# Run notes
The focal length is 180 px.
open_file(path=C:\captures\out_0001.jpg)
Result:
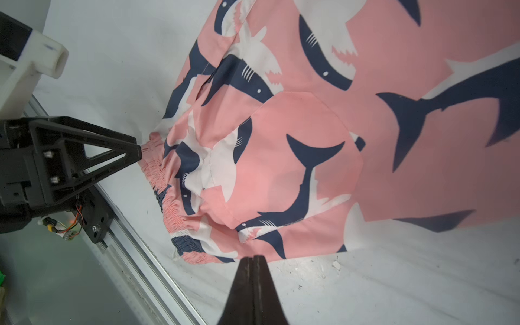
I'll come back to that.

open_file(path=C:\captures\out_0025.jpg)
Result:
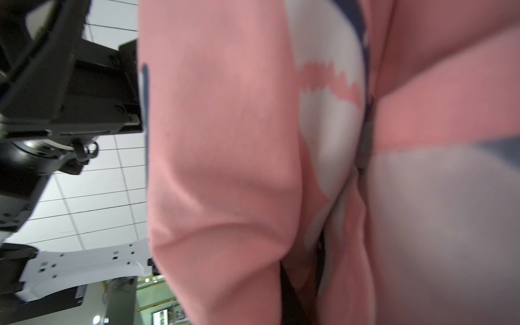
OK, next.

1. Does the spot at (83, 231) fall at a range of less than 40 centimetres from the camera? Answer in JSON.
{"value": false}
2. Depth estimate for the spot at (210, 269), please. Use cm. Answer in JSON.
{"value_cm": 6.4}
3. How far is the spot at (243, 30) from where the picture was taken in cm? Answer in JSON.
{"value_cm": 4.8}
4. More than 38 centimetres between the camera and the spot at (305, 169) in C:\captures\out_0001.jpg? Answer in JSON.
{"value": false}
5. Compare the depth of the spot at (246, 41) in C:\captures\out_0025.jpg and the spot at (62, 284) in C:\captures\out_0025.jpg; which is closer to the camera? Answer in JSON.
{"value": "spot at (246, 41) in C:\\captures\\out_0025.jpg"}
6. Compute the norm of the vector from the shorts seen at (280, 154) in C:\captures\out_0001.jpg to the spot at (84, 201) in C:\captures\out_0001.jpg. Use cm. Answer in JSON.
{"value_cm": 36.4}
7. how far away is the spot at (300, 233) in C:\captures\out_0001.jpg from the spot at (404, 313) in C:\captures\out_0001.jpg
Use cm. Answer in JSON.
{"value_cm": 10.9}
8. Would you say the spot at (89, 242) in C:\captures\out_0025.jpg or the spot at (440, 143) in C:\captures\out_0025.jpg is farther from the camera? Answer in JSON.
{"value": "spot at (89, 242) in C:\\captures\\out_0025.jpg"}
